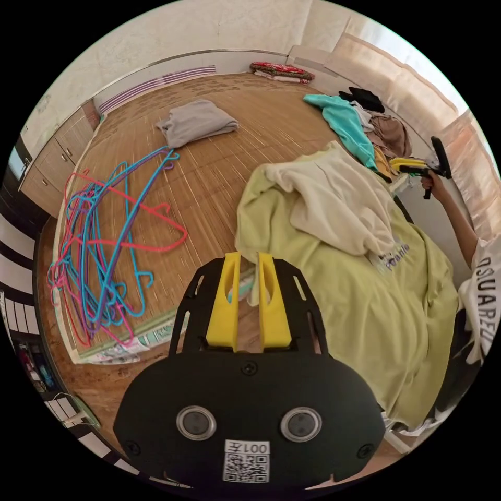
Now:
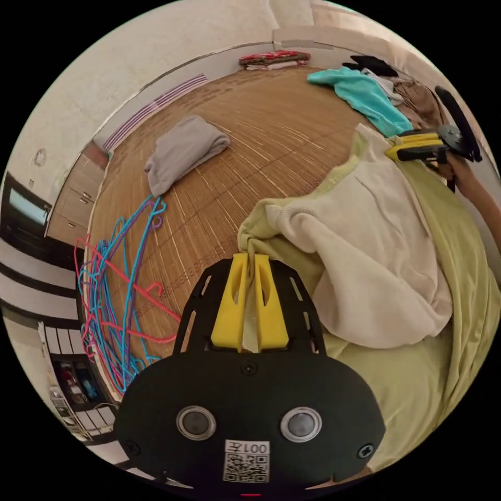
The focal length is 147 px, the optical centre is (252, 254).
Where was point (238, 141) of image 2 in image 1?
[243, 128]
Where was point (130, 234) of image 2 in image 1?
[134, 174]
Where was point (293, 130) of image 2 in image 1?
[283, 132]
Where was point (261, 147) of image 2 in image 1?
[260, 136]
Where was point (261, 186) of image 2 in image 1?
[259, 157]
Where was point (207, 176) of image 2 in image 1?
[218, 144]
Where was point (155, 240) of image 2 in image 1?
[164, 177]
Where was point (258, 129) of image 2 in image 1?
[259, 125]
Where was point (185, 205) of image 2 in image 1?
[198, 158]
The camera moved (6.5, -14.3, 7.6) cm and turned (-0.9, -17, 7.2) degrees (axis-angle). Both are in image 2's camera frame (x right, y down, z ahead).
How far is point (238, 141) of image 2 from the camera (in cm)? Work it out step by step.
In image 1: (243, 128)
Lens distortion: too large to triangulate
Estimated depth ≈ 30.1 cm
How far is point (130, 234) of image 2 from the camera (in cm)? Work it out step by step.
In image 1: (134, 174)
Lens distortion: too large to triangulate
Estimated depth ≈ 31.2 cm
